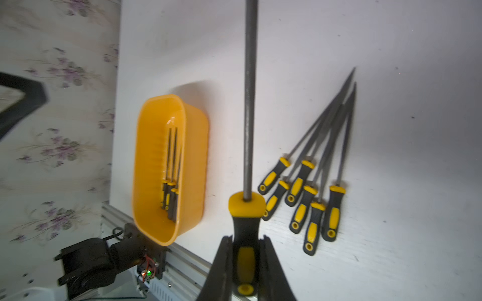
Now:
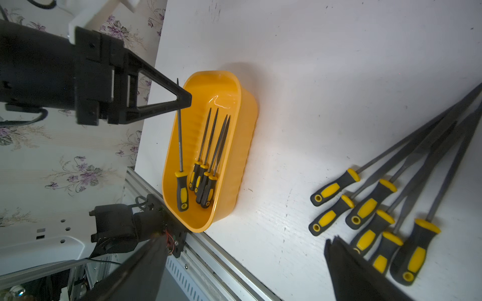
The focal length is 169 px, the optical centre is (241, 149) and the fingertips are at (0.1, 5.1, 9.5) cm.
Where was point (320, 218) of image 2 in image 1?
[267, 204]
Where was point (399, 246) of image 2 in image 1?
[323, 211]
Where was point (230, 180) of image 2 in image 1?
[192, 190]
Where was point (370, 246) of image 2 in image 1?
[304, 217]
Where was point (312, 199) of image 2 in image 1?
[258, 189]
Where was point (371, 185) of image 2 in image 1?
[298, 167]
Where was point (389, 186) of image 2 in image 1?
[309, 165]
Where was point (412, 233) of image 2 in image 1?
[329, 198]
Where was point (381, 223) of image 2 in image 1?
[309, 196]
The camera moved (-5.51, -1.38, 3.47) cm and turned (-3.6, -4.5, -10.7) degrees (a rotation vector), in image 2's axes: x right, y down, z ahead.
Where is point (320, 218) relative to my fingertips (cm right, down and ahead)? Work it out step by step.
Match in image 1: (267, 204)
Lens distortion: small
Corrected for the turn = (267, 204) rotated by (3.6, 4.5, 10.7) degrees = (270, 198)
Parallax in x = 270 − 320 = -50 px
Pixels from centre = 270 − 241 = 29 px
Depth = (focal length × move right − pixels from centre × move ahead) / parallax = (169 × (-5.51) − 29 × 3.47) / (-50) = (-931.19 − 100.63) / (-50) = -1031.82 / (-50) = 20.6 cm
Right of the camera ≈ 9.6 cm
Down from the camera ≈ 7.9 cm
From the fingertips = (right, down, depth) − fingertips = (9.6, 7.9, 20.6) − (0.1, 5.1, 9.5) = (9.5, 2.8, 11.1) cm
Is that point where the fingertips would close? no
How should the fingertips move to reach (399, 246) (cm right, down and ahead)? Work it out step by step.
Match in image 1: (323, 211)
Lens distortion: small
Corrected for the turn = (323, 211) rotated by (3.6, 4.5, 10.7) degrees = (325, 217)
Parallax in x = 325 − 399 = -74 px
Pixels from centre = 325 − 241 = 84 px
Depth = (focal length × move right − pixels from centre × move ahead) / parallax = (169 × (-5.51) − 84 × 3.47) / (-74) = (-931.19 − 291.48) / (-74) = -1222.67 / (-74) = 16.5 cm
Right of the camera ≈ 15.4 cm
Down from the camera ≈ 8.8 cm
From the fingertips = (right, down, depth) − fingertips = (15.4, 8.8, 16.5) − (0.1, 5.1, 9.5) = (15.3, 3.7, 7.0) cm
Is that point where the fingertips would close? no
